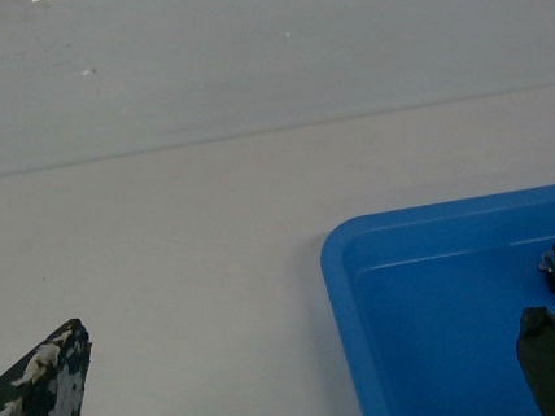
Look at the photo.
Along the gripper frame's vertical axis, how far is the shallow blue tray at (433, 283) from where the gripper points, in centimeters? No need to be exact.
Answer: down by 14cm
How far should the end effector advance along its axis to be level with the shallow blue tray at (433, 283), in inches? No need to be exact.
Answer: 8in
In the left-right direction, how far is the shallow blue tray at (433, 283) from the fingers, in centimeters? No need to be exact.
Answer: right by 10cm
